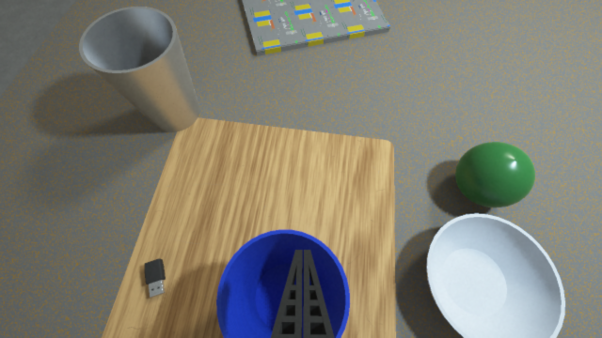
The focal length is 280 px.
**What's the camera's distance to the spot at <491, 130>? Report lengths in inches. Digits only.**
13.8

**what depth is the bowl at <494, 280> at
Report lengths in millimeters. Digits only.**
274

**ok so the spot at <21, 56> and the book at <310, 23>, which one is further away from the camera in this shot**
spot at <21, 56>

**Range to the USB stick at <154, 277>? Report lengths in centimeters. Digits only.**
26.4

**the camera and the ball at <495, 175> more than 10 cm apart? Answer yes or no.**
Yes

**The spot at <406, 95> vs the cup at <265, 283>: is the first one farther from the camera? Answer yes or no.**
Yes

